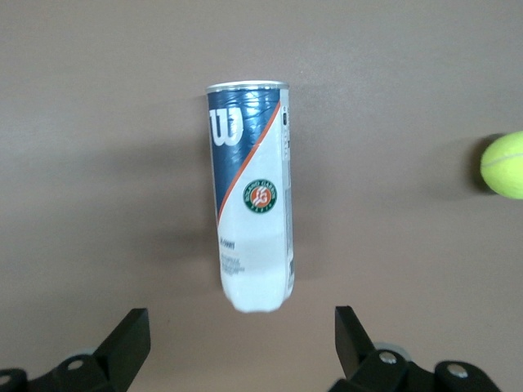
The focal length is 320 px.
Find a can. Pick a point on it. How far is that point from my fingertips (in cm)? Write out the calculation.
Where the fingertips would meet: at (242, 312), depth ≈ 16.4 cm
Can: at (249, 197), depth ≈ 27.3 cm
Ahead = object depth - fingertip depth = 27.3 - 16.4 = 10.9 cm
Right of the fingertips ≈ -0.1 cm
Down from the fingertips ≈ -6.0 cm
Distance = sqrt(ahead^2 + right^2 + down^2) = sqrt(10.9^2 + (-0.1)^2 + (-6.0)^2) = 12.4 cm
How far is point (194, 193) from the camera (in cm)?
34.0
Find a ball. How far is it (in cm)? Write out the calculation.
Position in the image: (502, 163)
Opposite edges: (501, 136), (501, 195)
Span in pixels = 195 - 136 = 59 px
True span ≈ 5.8 cm
Distance from the camera = focal length * true span / span in pixels = 320 * 5.8 / 59 = 31.5 cm
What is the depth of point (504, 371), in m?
0.40
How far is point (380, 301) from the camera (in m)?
0.37
